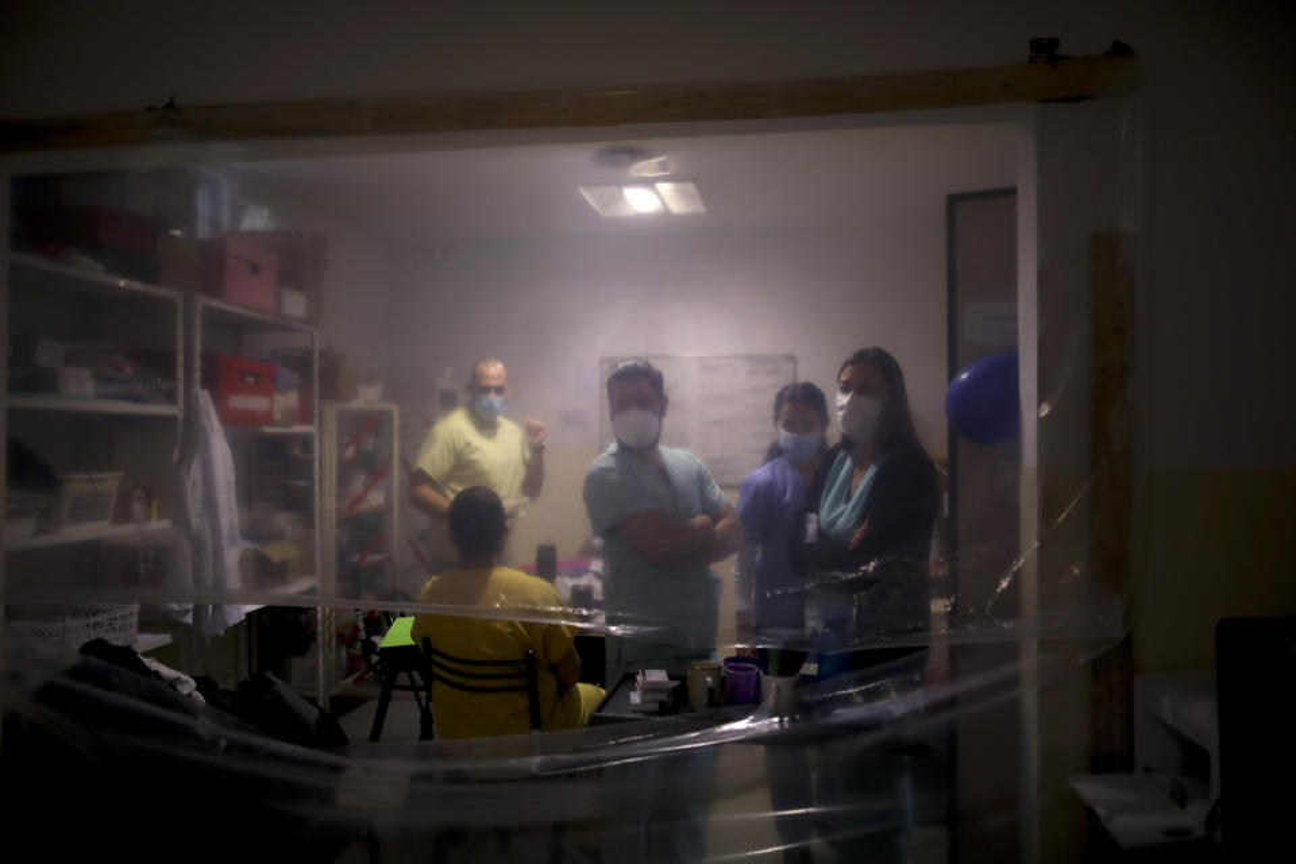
Measured across, the blue balloon comes to 0.23 m.
The distance from the cardboard box @ (296, 263) to the white metal shelving unit @ (249, 440) is 0.51 m.
